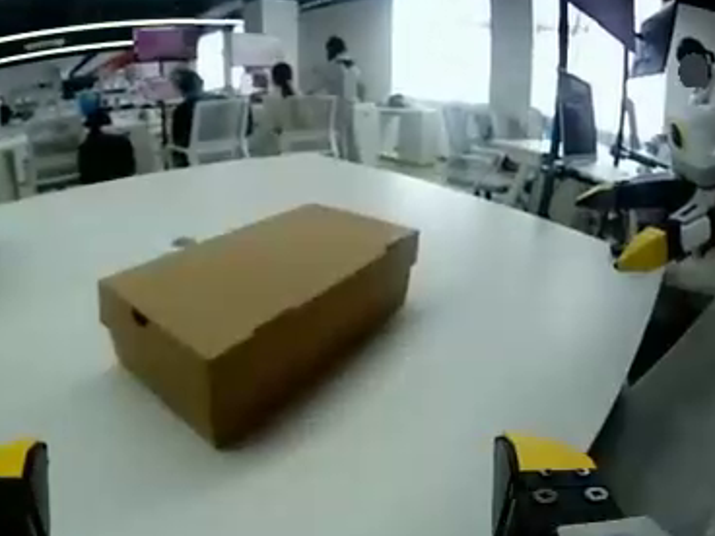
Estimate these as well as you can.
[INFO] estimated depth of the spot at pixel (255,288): 0.312 meters
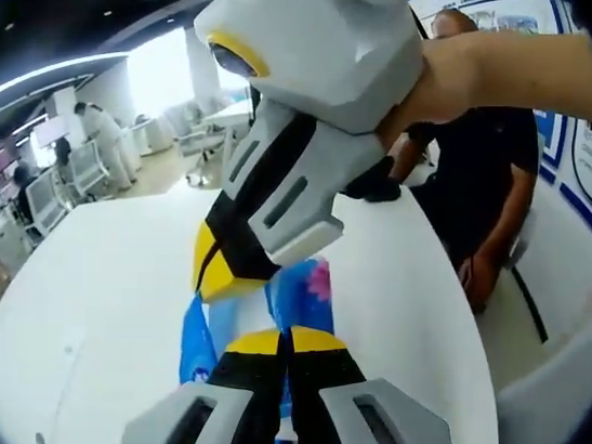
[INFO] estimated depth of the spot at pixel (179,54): 3.218 meters
